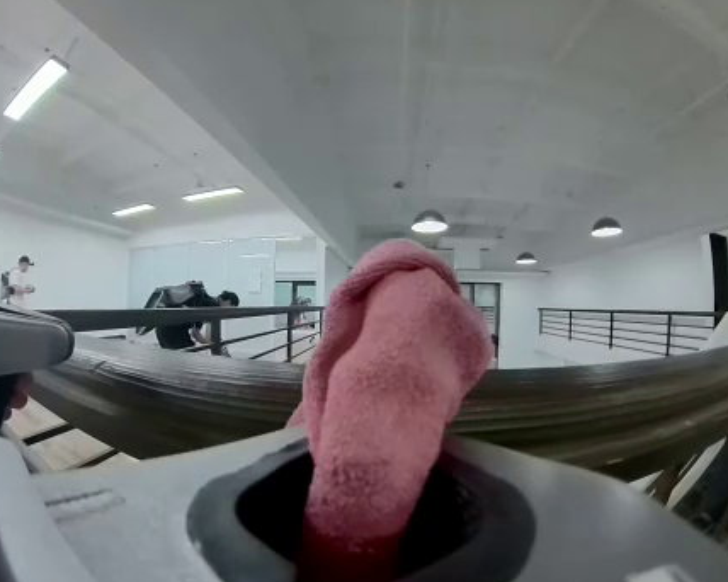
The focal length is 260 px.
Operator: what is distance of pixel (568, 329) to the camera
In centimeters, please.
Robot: 533.3 cm
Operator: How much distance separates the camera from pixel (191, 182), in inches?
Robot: 176.1 in
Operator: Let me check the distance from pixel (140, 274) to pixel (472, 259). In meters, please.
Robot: 7.777 m
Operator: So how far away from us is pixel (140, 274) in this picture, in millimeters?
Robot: 4931 mm
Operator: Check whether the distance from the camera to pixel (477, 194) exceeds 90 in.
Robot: yes
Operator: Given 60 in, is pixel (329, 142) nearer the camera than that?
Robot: no
